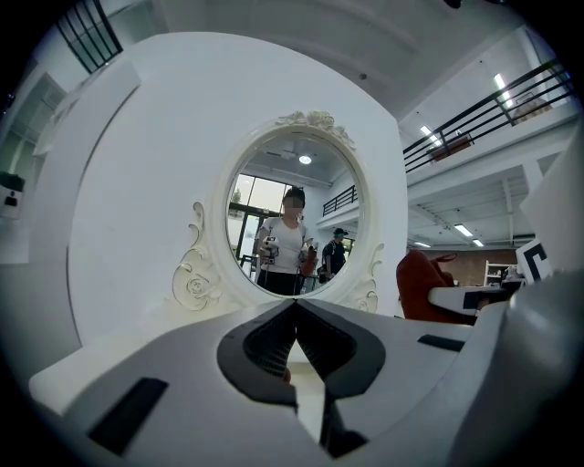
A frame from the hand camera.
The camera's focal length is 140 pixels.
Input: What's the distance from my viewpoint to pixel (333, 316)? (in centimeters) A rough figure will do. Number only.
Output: 7
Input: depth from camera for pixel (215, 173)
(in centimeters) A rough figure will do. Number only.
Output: 34
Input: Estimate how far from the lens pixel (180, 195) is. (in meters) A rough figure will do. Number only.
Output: 0.32
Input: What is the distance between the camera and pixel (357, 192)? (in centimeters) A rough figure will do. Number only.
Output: 45
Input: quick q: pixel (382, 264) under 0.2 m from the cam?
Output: no
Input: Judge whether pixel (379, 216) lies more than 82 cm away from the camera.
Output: no
